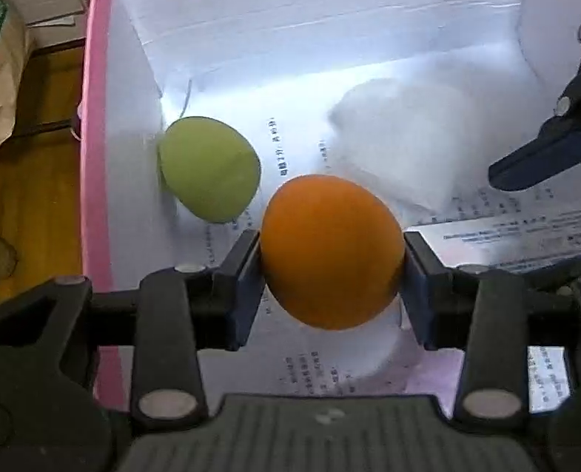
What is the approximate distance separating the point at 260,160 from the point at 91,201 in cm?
13.1

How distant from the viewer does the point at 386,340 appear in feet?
0.729

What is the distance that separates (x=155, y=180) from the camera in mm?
218

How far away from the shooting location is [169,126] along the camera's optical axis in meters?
0.240

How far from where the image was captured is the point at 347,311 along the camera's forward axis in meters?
0.142

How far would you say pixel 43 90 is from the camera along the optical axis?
1153mm

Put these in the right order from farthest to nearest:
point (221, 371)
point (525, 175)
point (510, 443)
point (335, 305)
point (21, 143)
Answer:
point (21, 143)
point (221, 371)
point (525, 175)
point (335, 305)
point (510, 443)

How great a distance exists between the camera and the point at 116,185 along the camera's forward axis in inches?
6.56

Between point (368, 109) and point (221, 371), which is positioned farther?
point (368, 109)

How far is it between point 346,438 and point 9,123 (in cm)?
100.2

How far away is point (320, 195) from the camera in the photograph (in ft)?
0.484

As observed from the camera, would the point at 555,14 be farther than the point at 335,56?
No

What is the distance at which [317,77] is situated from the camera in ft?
0.908

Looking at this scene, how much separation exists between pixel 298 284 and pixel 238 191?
0.348 feet

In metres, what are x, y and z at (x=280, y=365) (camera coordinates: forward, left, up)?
(0.223, 0.005, -0.053)

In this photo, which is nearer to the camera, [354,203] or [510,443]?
[510,443]

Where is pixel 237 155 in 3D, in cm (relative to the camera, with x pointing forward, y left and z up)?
(23.7, 2.3, 3.4)

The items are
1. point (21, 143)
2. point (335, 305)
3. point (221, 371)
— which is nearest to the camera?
point (335, 305)

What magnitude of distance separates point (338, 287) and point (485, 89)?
0.585ft

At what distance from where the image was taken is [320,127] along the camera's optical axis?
0.268m

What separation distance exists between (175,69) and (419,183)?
0.129 m

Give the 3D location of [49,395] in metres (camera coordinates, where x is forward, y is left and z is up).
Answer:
(0.064, 0.030, -0.021)
